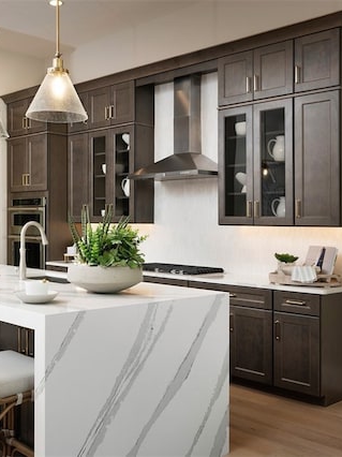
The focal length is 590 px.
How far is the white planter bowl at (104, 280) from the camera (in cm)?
299.2
